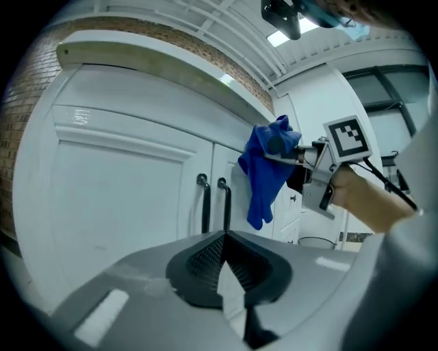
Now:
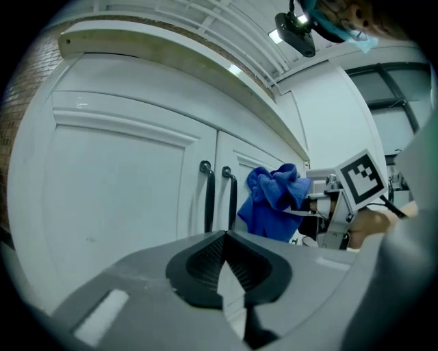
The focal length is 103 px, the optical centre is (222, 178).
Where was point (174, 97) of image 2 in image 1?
[172, 112]
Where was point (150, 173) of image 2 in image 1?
[152, 187]
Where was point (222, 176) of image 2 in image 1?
[217, 187]
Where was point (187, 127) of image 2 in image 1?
[185, 142]
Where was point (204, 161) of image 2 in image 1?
[201, 174]
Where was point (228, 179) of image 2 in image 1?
[223, 190]
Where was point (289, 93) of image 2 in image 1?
[286, 96]
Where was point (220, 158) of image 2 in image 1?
[216, 170]
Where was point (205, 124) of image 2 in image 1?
[201, 138]
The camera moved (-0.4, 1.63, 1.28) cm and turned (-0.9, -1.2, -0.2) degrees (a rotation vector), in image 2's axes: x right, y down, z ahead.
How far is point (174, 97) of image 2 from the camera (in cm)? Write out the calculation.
Same point in image 1: (172, 112)
Lens distortion: too large to triangulate
Depth ≈ 12.1 cm
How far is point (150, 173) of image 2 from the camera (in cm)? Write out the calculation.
Same point in image 1: (152, 187)
Lens distortion: too large to triangulate
Depth ≈ 11.0 cm
